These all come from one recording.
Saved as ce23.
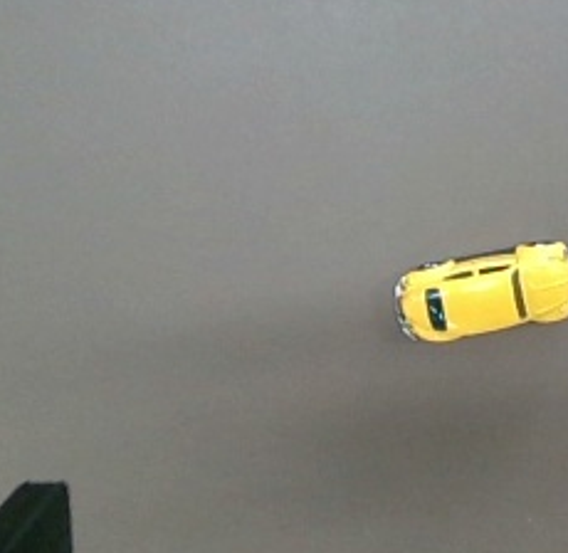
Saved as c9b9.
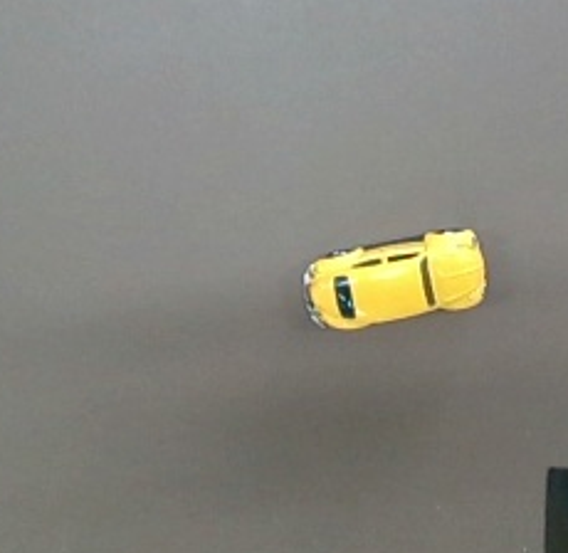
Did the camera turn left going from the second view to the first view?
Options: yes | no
yes

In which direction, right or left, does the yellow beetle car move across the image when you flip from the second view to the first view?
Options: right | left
right

